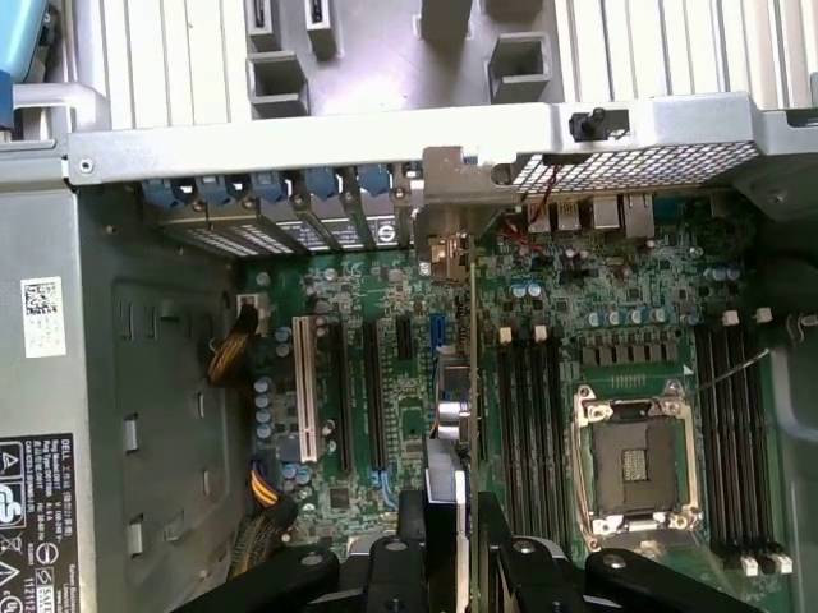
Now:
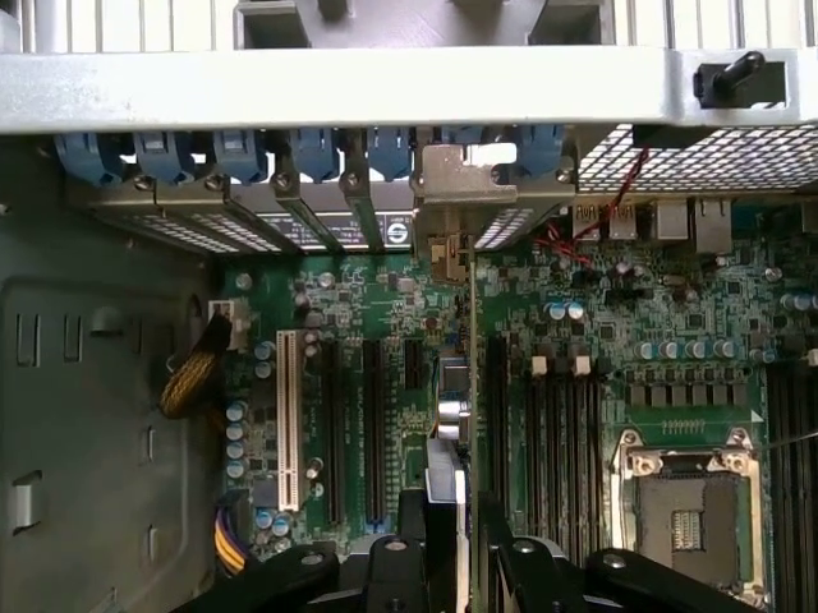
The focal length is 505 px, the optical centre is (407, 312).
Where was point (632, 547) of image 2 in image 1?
[590, 481]
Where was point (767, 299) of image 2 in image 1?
[692, 273]
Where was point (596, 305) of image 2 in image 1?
[552, 285]
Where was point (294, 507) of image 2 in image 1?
[313, 458]
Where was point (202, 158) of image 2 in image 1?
[240, 186]
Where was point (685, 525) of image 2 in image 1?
[633, 461]
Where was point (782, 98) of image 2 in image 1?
[628, 133]
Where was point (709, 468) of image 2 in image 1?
[650, 413]
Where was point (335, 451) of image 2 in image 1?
[344, 413]
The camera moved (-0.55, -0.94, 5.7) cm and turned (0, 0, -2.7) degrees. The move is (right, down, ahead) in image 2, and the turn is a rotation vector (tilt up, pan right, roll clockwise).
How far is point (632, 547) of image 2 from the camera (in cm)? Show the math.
In image 1: (590, 481)
Lens distortion: small
Without the rotation = (590, 481) rotated by (0, 0, 2.7) degrees = (582, 489)
Parallax in y = 489 - 547 = -58 px
Pixels from centre = 489 - 312 = 177 px
Depth = (focal length × move down - pixels from centre × move ahead) / parallax = (505 × (-0.94) - 177 × 5.7) / (-58) = (-474.7 - 1008.9) / (-58) = -1483.6 / (-58) = 25.6 cm
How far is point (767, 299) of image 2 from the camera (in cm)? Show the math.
In image 1: (692, 273)
Lens distortion: small
Without the rotation = (692, 273) rotated by (0, 0, 2.7) degrees = (694, 286)
Parallax in x = 694 - 767 = -73 px
Pixels from centre = 694 - 407 = 287 px
Depth = (focal length × move right - pixels from centre × move ahead) / parallax = (505 × (-0.55) - 287 × 5.7) / (-73) = (-277.75 - 1635.9) / (-73) = -1913.65 / (-73) = 26.2 cm
